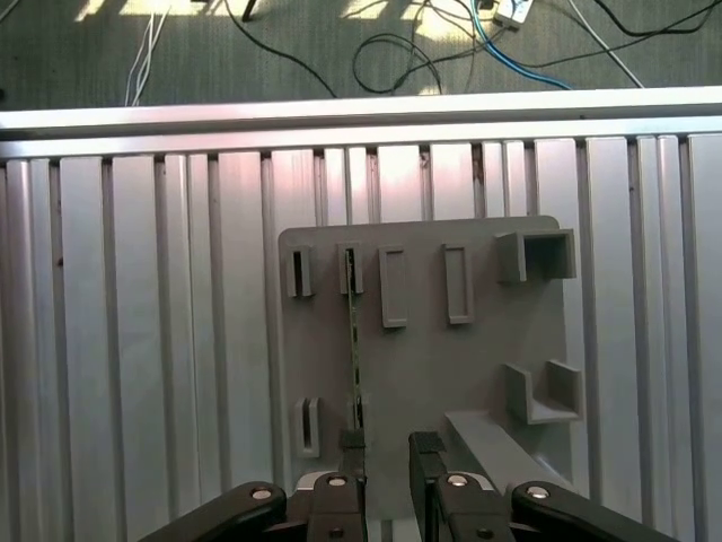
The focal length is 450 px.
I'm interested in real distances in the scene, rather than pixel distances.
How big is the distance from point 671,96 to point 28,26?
58.44 inches

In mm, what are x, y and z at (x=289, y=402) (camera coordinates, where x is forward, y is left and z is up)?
(326, 51, -91)

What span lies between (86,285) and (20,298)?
5.0 cm

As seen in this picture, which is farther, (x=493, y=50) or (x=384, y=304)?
(x=493, y=50)

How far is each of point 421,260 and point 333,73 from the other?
997 millimetres

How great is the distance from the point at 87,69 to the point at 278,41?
0.511 m

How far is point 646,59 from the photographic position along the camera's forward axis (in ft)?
3.892

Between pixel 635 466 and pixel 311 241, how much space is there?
0.297 m

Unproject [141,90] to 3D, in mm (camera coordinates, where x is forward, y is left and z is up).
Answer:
(1167, 573, 492)

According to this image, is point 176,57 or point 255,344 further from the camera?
point 176,57

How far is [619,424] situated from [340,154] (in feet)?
0.959

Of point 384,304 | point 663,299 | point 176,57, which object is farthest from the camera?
point 176,57

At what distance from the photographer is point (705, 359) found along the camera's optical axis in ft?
1.100

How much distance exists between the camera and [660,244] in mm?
336

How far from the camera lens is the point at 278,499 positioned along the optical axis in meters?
0.109

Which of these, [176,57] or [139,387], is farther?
[176,57]

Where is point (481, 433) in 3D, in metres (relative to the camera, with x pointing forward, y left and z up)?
(0.286, -0.078, -0.100)

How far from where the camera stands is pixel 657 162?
340 millimetres

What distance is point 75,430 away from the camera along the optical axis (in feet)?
1.081

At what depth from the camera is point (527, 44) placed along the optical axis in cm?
117.7

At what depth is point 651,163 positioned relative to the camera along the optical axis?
0.337 metres

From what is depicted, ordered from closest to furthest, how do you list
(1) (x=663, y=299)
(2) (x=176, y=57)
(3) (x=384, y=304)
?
(3) (x=384, y=304), (1) (x=663, y=299), (2) (x=176, y=57)

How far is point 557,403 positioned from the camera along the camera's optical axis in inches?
12.21
